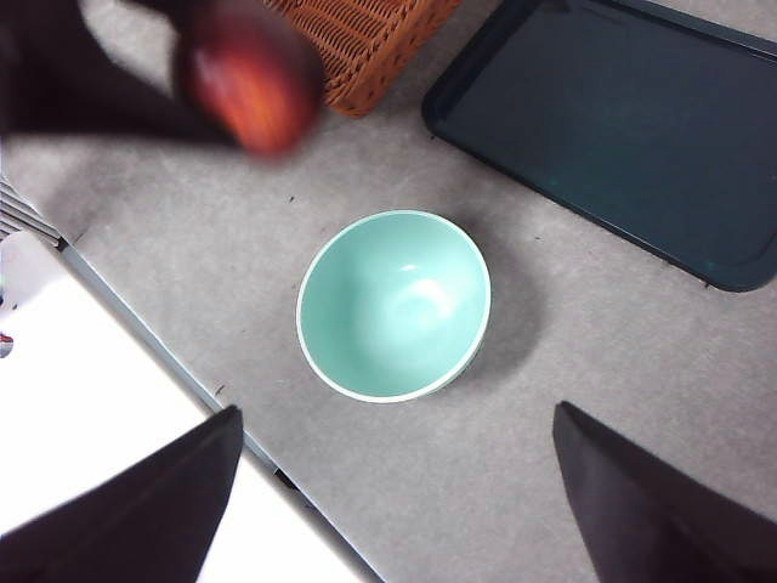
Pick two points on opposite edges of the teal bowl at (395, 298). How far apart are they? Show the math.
Actual size ≈ 12.0 cm
Edge pixels: (393, 211), (393, 401)
Size in the image = 401 - 211 = 190 px
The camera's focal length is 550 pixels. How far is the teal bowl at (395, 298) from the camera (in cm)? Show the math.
Depth = focal length × actual size / size in the image = 550 × 12.0 / 190 = 34.7 cm
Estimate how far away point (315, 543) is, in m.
0.34
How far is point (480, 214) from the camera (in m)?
0.39
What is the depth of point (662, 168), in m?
0.35
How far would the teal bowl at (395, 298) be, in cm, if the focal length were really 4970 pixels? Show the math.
Depth = focal length × actual size / size in the image = 4970 × 12.0 / 190 = 313.9 cm
